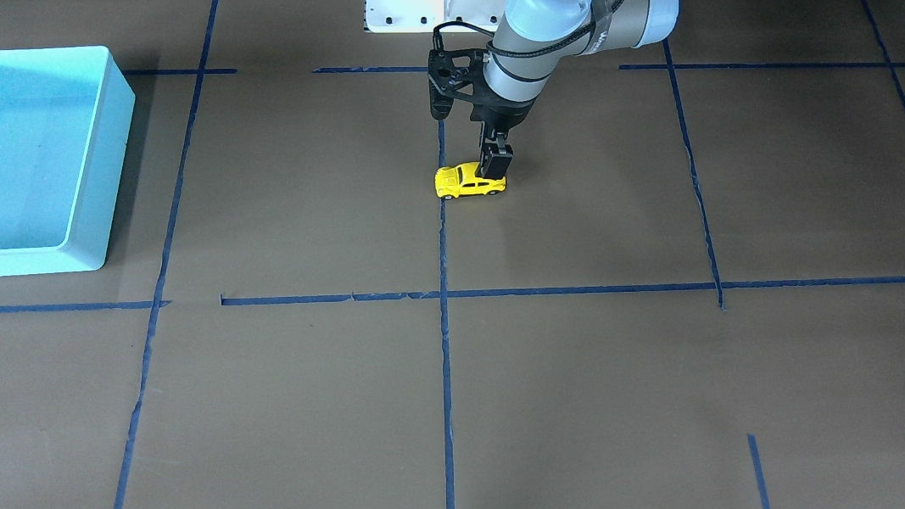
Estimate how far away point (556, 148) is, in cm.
94.2
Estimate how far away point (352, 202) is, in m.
0.885
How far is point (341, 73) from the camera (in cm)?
98.2
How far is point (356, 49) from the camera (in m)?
1.009
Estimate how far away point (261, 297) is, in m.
0.818
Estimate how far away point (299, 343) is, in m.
0.801
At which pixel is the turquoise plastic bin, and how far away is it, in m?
(35, 144), 0.896 m
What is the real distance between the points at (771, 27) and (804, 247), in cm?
43.5
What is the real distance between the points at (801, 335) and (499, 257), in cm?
44.2
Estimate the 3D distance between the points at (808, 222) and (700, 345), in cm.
28.1
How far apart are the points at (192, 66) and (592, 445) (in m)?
0.858
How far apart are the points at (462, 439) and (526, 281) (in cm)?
23.3
